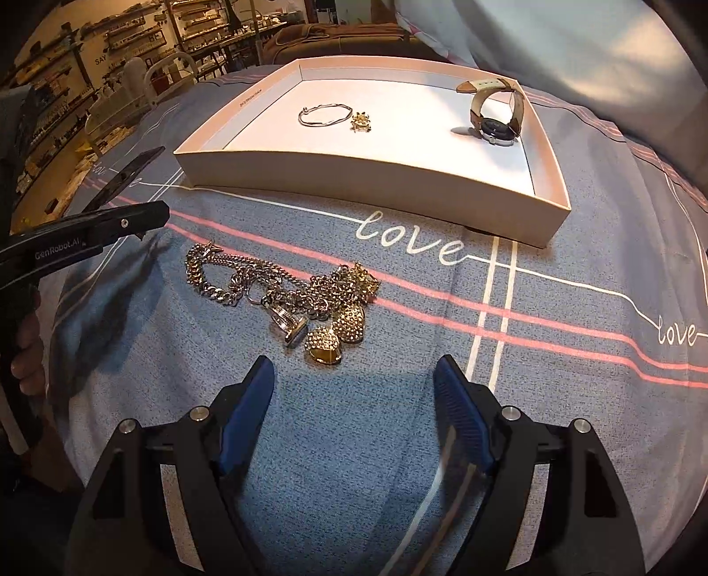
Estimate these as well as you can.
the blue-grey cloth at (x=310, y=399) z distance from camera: 0.114 m.
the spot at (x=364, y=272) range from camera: 0.144 m.
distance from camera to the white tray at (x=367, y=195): 0.165 m.
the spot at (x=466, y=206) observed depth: 0.145 m.
